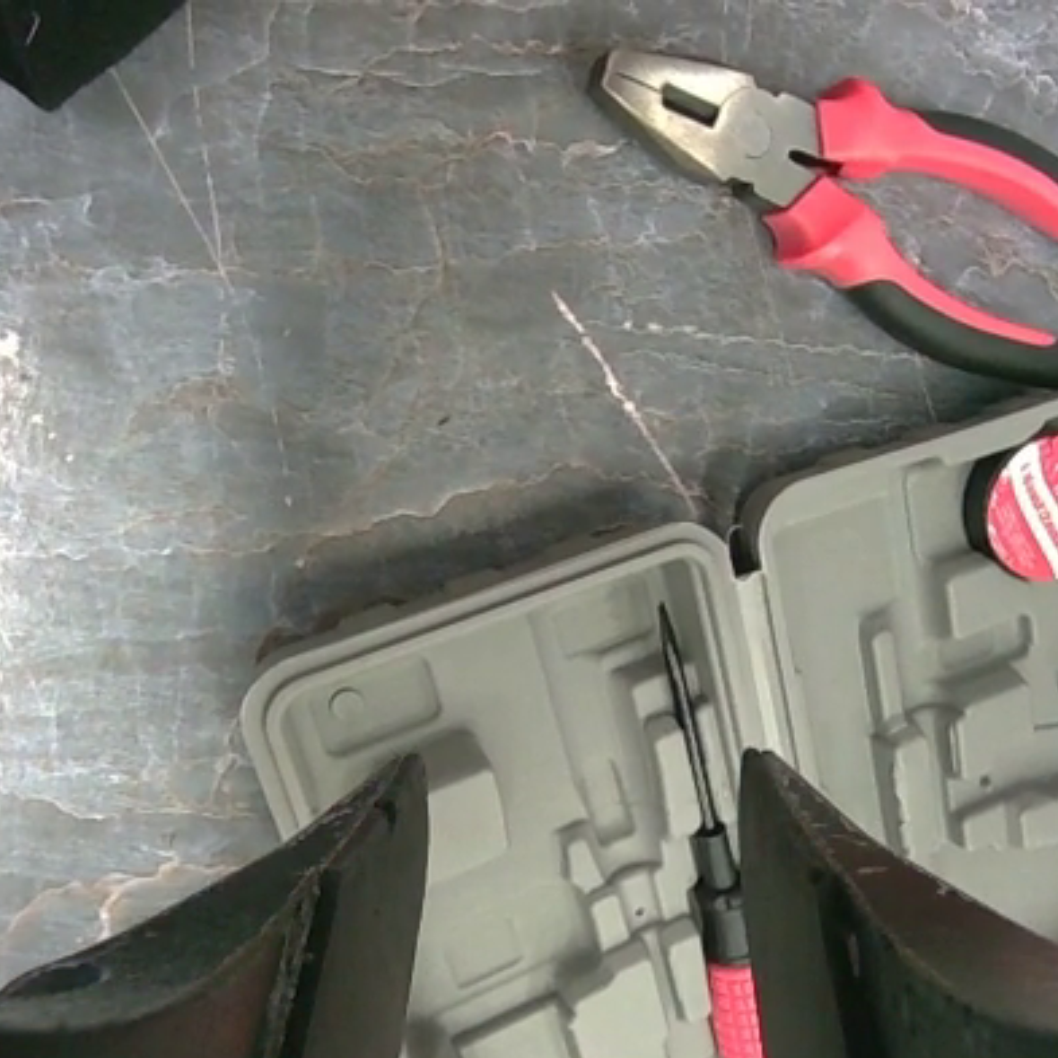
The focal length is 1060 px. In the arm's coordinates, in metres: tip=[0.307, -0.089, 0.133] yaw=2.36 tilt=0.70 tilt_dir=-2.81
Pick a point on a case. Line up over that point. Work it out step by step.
Case: pixel (989, 714)
Where the gripper would land: (432, 637)
Gap right in the picture ≈ 0.167 m
Gap up in the picture ≈ -0.039 m
Picture right, in the arm's axes = (cos(yaw), sin(yaw)) = (cos(2.36), sin(2.36)) = (-0.710, 0.704)
Picture up, in the arm's axes = (-sin(yaw), cos(yaw)) = (-0.704, -0.710)
Move = gap right * picture right + gap up * picture up = 0.167 * (-0.710, 0.704) + (-0.039) * (-0.704, -0.710) = (-0.091, 0.145) m
Goal = tip + move = (0.307, -0.089) + (-0.091, 0.145) = (0.216, 0.056) m
Length of the move = sqrt((-0.091)^2 + 0.145^2) = 0.171 m
Lined up already (within 0.02 m)? 0.171 >= 0.02, so no
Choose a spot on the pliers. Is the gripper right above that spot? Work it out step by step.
Pliers: pixel (779, 149)
Where the gripper would land: (432, 637)
Gap right in the picture ≈ 0.086 m
Gap up in the picture ≈ 0.109 m
Picture right, in the arm's axes = (cos(yaw), sin(yaw)) = (cos(2.36), sin(2.36)) = (-0.710, 0.704)
Picture up, in the arm's axes = (-sin(yaw), cos(yaw)) = (-0.704, -0.710)
Move = gap right * picture right + gap up * picture up = 0.086 * (-0.710, 0.704) + 0.109 * (-0.704, -0.710) = (-0.138, -0.017) m
Goal = tip + move = (0.307, -0.089) + (-0.138, -0.017) = (0.169, -0.106) m
Length of the move = sqrt((-0.138)^2 + (-0.017)^2) = 0.139 m
Lined up (within 0.02 m)? 0.139 >= 0.02, so no
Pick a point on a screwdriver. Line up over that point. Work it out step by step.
Screwdriver: pixel (714, 860)
Where the gripper would land: (432, 637)
Gap right in the picture ≈ 0.077 m
Gap up in the picture ≈ -0.070 m
Picture right, in the arm's axes = (cos(yaw), sin(yaw)) = (cos(2.36), sin(2.36)) = (-0.710, 0.704)
Picture up, in the arm's axes = (-sin(yaw), cos(yaw)) = (-0.704, -0.710)
Move = gap right * picture right + gap up * picture up = 0.077 * (-0.710, 0.704) + (-0.070) * (-0.704, -0.710) = (-0.005, 0.104) m
Goal = tip + move = (0.307, -0.089) + (-0.005, 0.104) = (0.302, 0.015) m
Length of the move = sqrt((-0.005)^2 + 0.104^2) = 0.104 m
Lined up already (within 0.02 m)? 0.104 >= 0.02, so no
